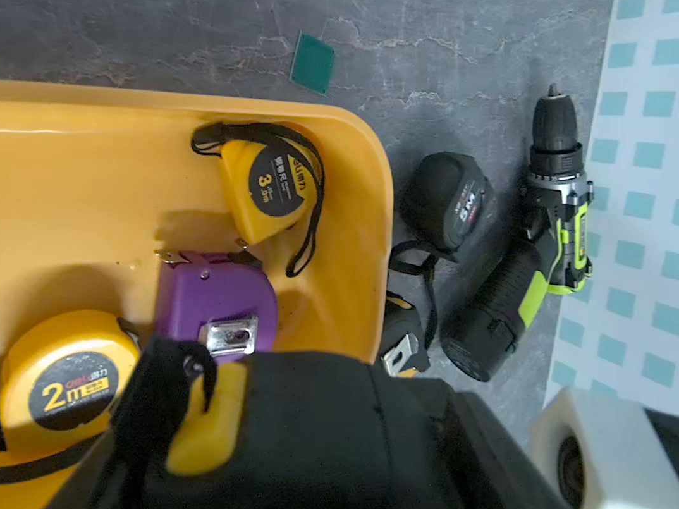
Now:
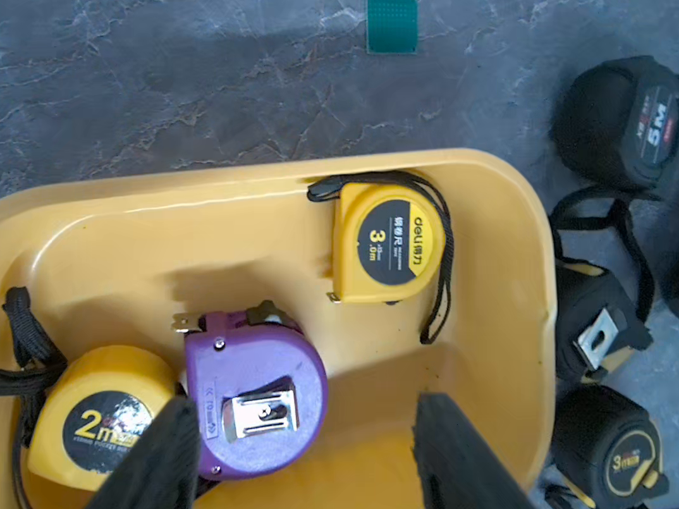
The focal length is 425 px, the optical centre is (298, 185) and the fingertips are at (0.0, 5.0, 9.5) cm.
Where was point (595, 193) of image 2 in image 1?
[418, 246]
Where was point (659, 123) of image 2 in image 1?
[468, 206]
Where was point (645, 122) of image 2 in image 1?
[461, 203]
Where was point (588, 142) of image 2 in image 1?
[424, 205]
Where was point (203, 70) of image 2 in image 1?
[144, 38]
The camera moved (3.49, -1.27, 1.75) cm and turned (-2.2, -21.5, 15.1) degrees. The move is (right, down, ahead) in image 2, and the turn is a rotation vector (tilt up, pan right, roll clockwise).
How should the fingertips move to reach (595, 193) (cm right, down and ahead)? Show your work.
In image 1: (418, 246)
Lens distortion: small
Without the rotation = (418, 246) rotated by (2.2, 21.5, -15.1) degrees = (632, 176)
Parallax in x = 632 − 595 = 37 px
Pixels from centre = 632 − 298 = 334 px
Depth = (focal length × move right − pixels from centre × move ahead) / parallax = (425 × 3.49 − 334 × 1.75) / 37 = (1483.25 − 584.5) / 37 = 898.75 / 37 = 24.3 cm
Right of the camera = (x − centre x) × depth / focal length = (595 − 298) × 24.3 / 425 = 17.0 cm
Down from the camera = (y − centre y) × depth / focal length = (193 − 185) × 24.3 / 425 = 0.5 cm
Offset = (right, down, depth) − fingertips = (17.0, 0.5, 24.3) − (0.0, 5.0, 9.5) = (17.0, -4.5, 14.8) cm
Would the fingertips close on that exact spot? no
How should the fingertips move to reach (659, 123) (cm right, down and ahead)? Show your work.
In image 1: (468, 206)
Lens distortion: small
Without the rotation = (468, 206) rotated by (2.2, 21.5, -15.1) degrees = (694, 111)
Parallax in x = 694 − 659 = 35 px
Pixels from centre = 694 − 298 = 396 px
Depth = (focal length × move right − pixels from centre × move ahead) / parallax = (425 × 3.49 − 396 × 1.75) / 35 = (1483.25 − 693) / 35 = 790.25 / 35 = 22.6 cm
Right of the camera ≈ 19.3 cm
Down from the camera ≈ -3.1 cm
Offset = (right, down, depth) − fingertips = (19.3, -3.1, 22.6) − (0.0, 5.0, 9.5) = (19.3, -8.1, 13.1) cm
Would the fingertips close on that exact spot? no
